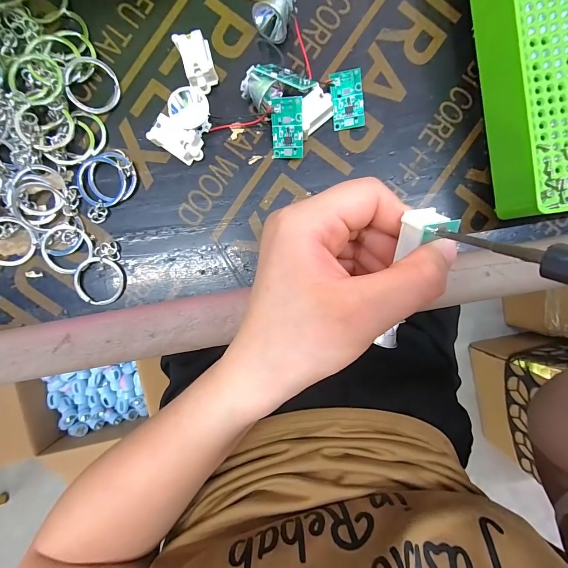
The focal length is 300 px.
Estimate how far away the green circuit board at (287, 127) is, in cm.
18.0
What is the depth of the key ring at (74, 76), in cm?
18.1
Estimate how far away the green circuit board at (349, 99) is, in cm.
18.6
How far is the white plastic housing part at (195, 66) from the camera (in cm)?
17.8
